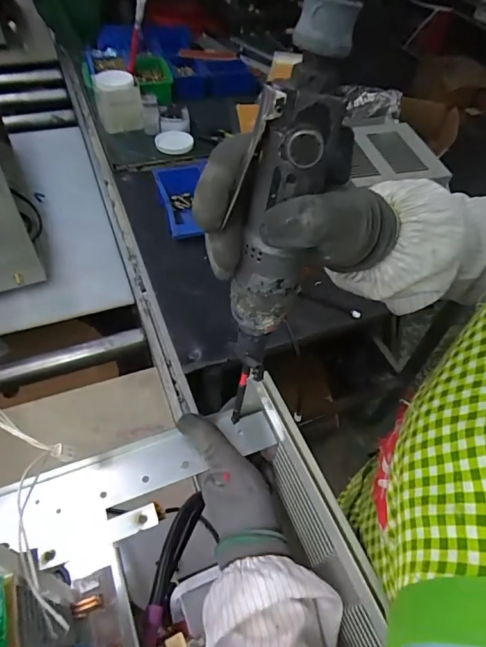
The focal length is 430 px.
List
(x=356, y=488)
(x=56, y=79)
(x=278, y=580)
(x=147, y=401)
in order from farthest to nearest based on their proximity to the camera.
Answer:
(x=56, y=79), (x=147, y=401), (x=356, y=488), (x=278, y=580)

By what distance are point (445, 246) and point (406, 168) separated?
2.952ft

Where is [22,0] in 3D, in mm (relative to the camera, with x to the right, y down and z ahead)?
(-897, -1313, 1754)

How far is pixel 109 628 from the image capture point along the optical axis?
0.887ft

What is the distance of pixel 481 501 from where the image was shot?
0.176 m

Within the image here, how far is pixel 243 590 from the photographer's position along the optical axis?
0.948 ft

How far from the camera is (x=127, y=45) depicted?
4.567 ft

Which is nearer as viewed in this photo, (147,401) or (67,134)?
(147,401)

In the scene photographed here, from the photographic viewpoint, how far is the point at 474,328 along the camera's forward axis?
0.794 ft

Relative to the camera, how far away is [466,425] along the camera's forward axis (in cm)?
19.9

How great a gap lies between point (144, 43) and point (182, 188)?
73.2 cm

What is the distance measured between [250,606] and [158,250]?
0.786m

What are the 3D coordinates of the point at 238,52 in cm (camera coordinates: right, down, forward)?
(-1.6, -101.8, 162.0)

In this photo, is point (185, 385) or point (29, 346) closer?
point (185, 385)

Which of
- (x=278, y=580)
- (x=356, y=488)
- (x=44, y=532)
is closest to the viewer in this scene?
(x=278, y=580)

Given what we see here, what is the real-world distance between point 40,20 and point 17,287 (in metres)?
1.481

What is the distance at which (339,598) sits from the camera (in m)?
0.318

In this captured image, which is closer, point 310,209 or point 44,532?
point 310,209

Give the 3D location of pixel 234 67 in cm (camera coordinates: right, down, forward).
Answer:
(-2.6, -81.7, 137.8)

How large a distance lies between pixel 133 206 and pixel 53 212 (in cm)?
17.9

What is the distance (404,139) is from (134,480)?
1134 millimetres

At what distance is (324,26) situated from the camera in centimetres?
17.7

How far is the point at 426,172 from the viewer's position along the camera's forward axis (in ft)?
3.489
